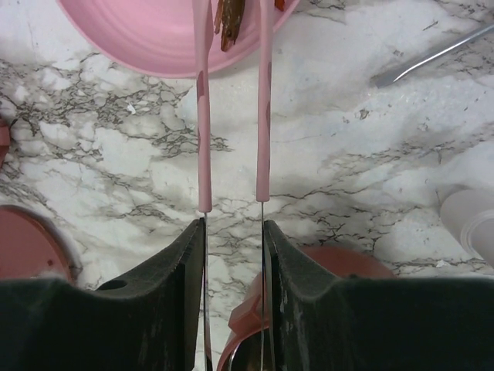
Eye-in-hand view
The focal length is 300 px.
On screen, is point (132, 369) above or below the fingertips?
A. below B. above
A. below
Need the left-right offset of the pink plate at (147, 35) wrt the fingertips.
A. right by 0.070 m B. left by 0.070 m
B. left by 0.070 m
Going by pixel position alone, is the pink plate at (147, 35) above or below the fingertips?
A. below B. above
B. above
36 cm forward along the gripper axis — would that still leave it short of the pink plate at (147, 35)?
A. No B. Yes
A. No
